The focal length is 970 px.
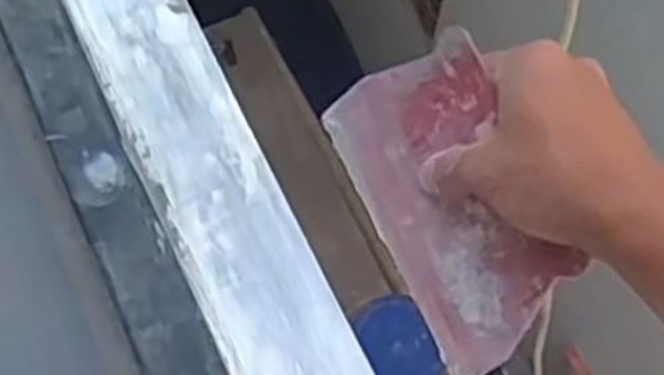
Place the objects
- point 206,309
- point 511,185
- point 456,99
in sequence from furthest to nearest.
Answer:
point 206,309
point 456,99
point 511,185

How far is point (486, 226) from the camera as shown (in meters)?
0.48

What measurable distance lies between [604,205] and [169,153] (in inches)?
11.05

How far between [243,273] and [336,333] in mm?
63

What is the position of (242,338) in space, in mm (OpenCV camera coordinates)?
(-49, 82, 532)

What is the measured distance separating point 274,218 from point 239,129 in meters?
0.06

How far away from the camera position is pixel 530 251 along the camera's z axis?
1.540 ft

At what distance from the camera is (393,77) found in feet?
1.70

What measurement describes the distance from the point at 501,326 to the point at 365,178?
11.5 cm

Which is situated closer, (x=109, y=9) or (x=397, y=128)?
(x=397, y=128)

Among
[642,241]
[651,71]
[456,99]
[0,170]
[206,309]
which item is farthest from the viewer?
[651,71]

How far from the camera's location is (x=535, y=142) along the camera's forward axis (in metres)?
0.41

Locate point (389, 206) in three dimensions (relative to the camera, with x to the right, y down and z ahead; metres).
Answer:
(0.032, 0.011, 0.534)

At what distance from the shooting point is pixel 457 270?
503mm

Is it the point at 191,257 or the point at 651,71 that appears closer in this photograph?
the point at 191,257

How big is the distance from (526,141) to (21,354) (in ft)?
1.49

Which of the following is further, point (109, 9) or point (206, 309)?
point (109, 9)

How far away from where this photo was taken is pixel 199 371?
0.47 meters

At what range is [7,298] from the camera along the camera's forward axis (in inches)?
28.81

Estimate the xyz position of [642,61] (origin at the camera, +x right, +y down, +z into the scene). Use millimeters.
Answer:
(595, -241, 1833)

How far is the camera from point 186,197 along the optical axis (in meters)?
0.56

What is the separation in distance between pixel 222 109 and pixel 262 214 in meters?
0.07

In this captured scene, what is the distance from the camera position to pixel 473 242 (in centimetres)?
49.2
